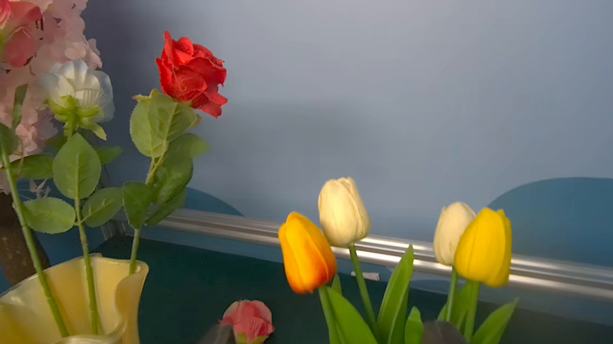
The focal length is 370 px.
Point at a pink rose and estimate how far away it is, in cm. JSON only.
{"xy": [249, 317], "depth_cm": 52.6}
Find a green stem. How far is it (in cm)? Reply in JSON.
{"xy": [373, 324], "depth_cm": 25.9}
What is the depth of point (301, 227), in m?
0.244
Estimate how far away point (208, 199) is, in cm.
74.1
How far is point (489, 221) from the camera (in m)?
0.235
